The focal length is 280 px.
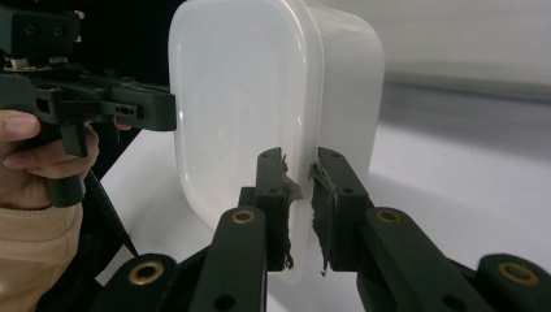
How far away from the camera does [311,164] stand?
10.2 cm

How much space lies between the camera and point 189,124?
0.195m

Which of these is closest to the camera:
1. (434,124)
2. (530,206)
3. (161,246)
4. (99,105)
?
(530,206)

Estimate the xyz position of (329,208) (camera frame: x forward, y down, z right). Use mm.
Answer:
(81, 15, 16)

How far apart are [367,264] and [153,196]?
0.363 meters

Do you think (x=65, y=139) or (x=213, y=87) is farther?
(x=65, y=139)

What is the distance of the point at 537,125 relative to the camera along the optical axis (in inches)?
6.92

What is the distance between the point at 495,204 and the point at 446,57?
0.412ft

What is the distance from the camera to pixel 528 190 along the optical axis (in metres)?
0.162

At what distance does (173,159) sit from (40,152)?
199 millimetres

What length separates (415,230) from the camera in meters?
0.064

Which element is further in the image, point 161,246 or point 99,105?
point 161,246

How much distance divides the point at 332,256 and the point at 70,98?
19.1 centimetres

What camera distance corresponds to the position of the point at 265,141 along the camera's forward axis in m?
0.132

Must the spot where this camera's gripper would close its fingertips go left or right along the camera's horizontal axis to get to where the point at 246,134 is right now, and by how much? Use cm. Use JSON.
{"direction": "left", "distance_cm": 2.4}

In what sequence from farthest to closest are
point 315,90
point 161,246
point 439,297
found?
point 161,246, point 315,90, point 439,297

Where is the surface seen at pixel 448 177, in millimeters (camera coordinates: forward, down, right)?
(189, 14, 118)

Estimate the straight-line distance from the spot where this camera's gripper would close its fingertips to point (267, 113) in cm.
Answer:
3.3

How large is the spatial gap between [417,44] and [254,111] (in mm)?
198

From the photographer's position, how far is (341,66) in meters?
0.115

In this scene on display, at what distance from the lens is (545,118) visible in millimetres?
176

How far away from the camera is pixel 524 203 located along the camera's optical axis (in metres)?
0.160

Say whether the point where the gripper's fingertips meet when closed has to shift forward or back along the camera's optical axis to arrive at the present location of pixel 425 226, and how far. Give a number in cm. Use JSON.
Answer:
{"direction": "forward", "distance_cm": 7.0}

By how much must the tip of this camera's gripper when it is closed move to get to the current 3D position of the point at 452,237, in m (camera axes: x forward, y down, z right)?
(0.059, 0.041, 0.100)

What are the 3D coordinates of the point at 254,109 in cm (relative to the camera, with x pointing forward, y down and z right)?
(13.7, -2.3, -1.0)

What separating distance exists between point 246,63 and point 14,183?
219 mm
